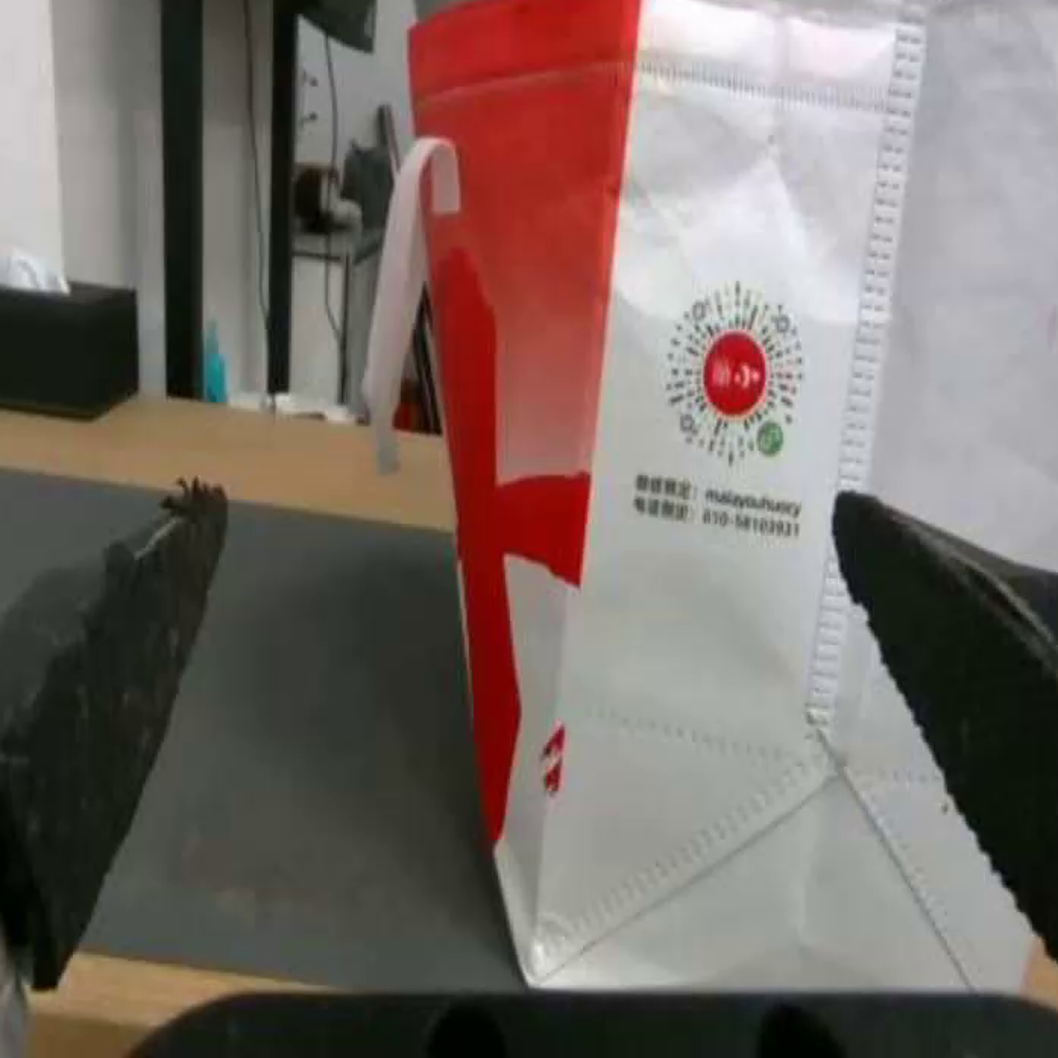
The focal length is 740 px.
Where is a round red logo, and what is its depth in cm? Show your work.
Location: (735, 371)
Edge pixels: (703, 374), (768, 374)
Size in pixels = 768 - 703 = 65 px
True size ≈ 2.2 cm
Depth = focal length × true size / size in pixels = 740 × 2.2 / 65 = 25.0 cm
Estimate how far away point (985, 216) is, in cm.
22.9
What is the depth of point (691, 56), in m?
0.224
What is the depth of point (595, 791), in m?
0.277
